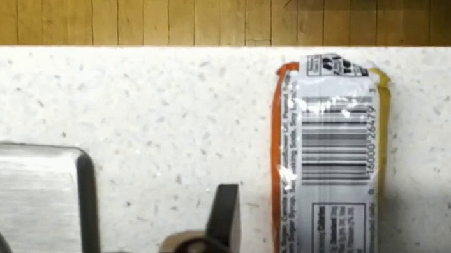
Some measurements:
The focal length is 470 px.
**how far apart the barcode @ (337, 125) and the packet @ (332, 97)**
0.4 inches

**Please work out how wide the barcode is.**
1.0 inches

